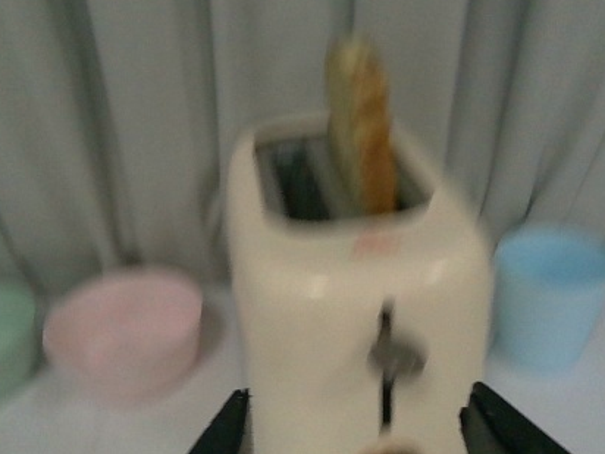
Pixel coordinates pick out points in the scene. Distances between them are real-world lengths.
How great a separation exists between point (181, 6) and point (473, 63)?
8.05 inches

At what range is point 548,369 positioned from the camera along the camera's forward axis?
1.226 feet

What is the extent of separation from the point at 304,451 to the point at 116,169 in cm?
27.7

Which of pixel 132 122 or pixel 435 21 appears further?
pixel 132 122

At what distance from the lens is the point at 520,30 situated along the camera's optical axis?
0.419m

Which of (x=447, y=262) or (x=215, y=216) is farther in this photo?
(x=215, y=216)

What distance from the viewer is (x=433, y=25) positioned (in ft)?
1.286

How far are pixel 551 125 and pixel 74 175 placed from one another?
37.5 cm

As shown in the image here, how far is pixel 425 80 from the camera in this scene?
1.354 ft

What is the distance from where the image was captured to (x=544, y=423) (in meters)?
0.335

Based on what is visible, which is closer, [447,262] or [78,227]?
[447,262]

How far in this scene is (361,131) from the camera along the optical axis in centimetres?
32.2

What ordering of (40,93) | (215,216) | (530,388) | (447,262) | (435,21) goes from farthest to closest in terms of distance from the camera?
(215,216), (40,93), (435,21), (530,388), (447,262)

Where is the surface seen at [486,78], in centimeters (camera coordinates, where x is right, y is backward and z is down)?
(13.3, -43.3, -10.6)

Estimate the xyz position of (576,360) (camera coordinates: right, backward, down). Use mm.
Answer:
(178, -380, 87)

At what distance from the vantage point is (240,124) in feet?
1.425

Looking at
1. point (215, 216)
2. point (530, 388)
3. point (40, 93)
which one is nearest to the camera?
point (530, 388)

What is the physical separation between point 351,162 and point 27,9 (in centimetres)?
24.2

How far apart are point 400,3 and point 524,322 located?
0.742 ft

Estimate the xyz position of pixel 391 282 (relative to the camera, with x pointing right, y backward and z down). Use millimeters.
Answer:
(38, -250, 24)

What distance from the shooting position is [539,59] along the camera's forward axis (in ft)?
1.409

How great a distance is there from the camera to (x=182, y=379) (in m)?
0.385

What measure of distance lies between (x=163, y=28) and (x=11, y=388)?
26.7 cm
